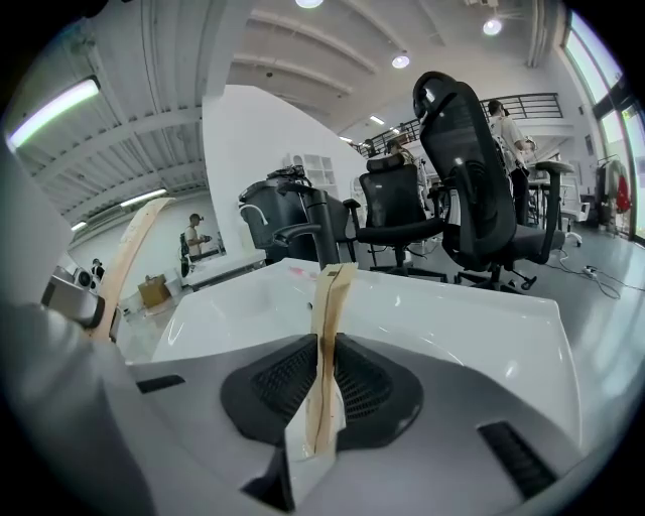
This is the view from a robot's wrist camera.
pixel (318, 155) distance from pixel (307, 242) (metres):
2.28
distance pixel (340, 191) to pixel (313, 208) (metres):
3.14
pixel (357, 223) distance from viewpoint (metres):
1.04
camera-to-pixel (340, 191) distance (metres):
3.07
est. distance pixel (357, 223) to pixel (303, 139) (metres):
2.53
